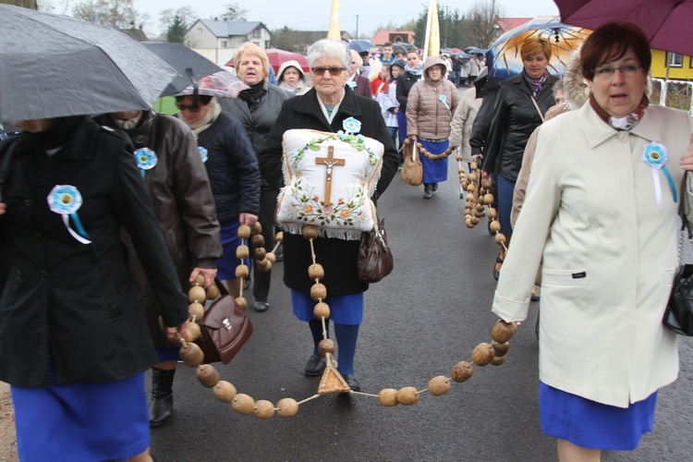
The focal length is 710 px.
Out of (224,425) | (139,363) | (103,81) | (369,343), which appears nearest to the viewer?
(103,81)

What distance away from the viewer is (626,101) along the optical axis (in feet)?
8.51

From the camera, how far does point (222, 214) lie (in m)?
4.81

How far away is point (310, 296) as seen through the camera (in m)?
4.02

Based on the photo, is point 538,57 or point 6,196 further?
point 538,57

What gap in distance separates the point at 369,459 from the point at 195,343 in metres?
1.05

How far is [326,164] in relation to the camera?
364 cm

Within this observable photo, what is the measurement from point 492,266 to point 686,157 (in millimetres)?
4642

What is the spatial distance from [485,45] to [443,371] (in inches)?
2227

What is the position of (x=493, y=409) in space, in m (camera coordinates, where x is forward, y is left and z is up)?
(4.08, -0.85, -1.03)

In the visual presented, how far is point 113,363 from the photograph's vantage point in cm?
261

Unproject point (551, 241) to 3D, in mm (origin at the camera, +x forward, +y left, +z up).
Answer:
(2729, -787, -41)

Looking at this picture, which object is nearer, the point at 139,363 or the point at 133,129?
the point at 139,363

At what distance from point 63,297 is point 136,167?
54 cm

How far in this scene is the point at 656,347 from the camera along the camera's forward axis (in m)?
2.62

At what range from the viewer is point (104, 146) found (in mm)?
2590

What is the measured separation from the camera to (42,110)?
209cm

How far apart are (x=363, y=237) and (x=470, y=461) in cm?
128

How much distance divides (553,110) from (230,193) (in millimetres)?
2195

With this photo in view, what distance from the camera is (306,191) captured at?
3.68 metres

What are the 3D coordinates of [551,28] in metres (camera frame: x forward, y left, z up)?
(4.63, -1.34, 1.32)

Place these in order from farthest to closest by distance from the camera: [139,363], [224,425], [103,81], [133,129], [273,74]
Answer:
[273,74] > [224,425] > [133,129] > [139,363] > [103,81]

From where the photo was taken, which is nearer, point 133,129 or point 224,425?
point 133,129
